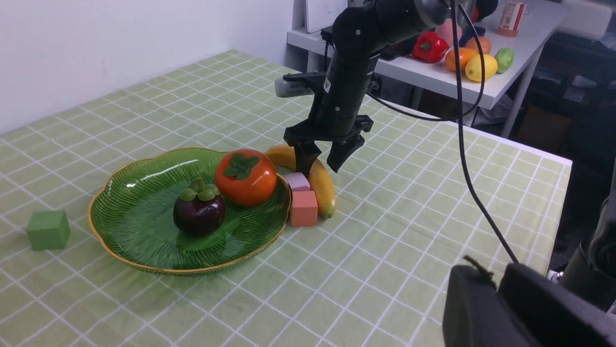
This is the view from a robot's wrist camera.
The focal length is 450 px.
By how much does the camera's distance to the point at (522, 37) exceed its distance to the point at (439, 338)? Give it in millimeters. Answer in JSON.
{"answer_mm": 832}
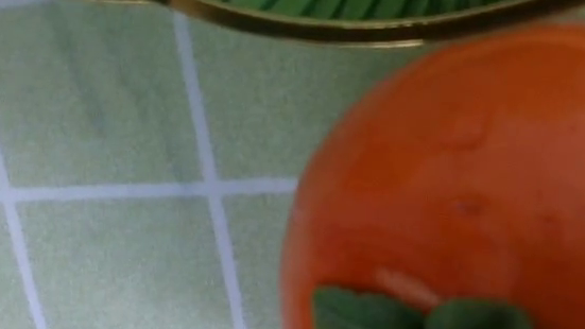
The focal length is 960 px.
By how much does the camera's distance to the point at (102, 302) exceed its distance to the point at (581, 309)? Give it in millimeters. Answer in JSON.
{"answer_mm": 107}
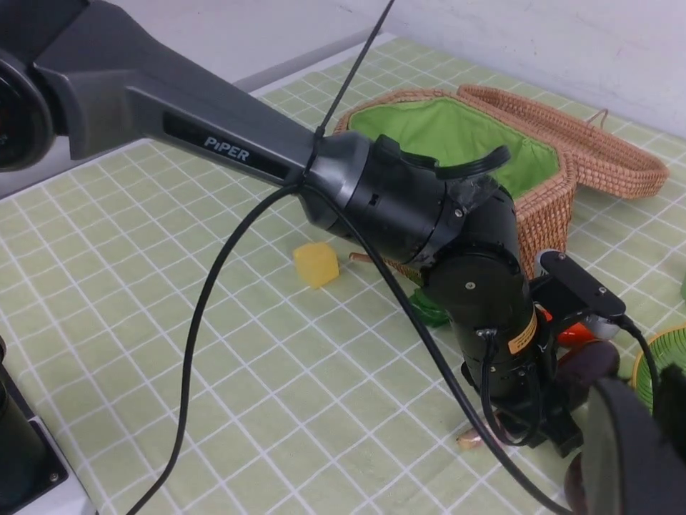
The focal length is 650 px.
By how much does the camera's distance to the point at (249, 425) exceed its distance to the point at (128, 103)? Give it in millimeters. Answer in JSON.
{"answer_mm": 263}
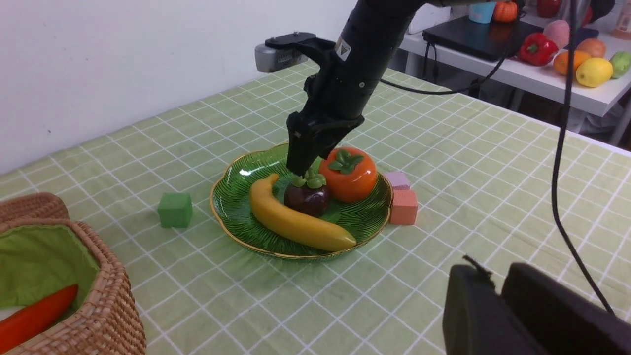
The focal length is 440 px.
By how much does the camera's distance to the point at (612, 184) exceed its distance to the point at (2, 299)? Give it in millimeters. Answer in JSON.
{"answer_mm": 242}
